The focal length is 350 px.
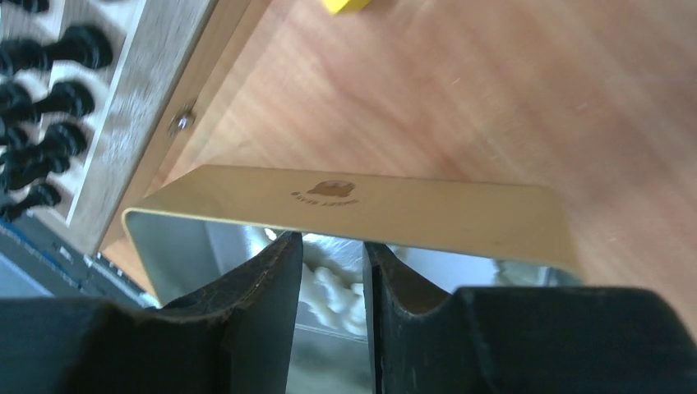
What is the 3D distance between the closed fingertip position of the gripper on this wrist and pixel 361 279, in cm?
4.9

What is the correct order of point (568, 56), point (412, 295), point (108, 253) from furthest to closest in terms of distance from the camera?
point (108, 253) > point (568, 56) > point (412, 295)

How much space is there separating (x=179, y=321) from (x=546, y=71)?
0.135 meters

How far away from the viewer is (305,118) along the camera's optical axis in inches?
6.46

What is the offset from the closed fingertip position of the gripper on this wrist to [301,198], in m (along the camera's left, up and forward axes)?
(0.013, 0.017, 0.004)

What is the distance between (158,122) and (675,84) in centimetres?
20.2

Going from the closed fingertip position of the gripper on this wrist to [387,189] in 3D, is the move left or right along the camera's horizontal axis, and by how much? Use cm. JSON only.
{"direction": "right", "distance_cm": 2.4}

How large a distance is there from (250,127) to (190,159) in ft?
0.163

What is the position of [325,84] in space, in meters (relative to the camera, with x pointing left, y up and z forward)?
(0.009, 0.048, 0.153)

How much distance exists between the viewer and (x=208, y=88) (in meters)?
0.174

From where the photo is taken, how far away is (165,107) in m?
0.160

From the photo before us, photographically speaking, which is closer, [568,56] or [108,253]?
[568,56]

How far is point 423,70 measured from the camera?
13.7 cm

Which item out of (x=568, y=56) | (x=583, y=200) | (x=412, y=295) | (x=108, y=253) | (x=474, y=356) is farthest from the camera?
(x=108, y=253)

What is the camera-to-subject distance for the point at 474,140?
143mm

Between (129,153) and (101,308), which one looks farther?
(129,153)

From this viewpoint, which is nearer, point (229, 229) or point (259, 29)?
point (259, 29)

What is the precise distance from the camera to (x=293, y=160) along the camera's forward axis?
17.8 centimetres

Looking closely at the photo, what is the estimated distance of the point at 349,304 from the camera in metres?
0.195

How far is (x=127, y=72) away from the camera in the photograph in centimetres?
15.5

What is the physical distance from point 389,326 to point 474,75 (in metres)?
0.103

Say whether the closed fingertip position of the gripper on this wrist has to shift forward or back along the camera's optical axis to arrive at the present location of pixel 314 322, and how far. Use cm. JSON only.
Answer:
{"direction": "forward", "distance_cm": 6.2}

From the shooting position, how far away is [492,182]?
0.149 metres

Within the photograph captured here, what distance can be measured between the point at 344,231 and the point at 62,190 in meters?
0.195

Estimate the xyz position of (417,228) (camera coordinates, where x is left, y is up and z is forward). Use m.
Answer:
(-0.026, -0.012, 0.125)

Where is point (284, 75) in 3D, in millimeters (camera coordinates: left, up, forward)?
(27, 54, 157)

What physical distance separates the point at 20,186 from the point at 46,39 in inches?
3.09
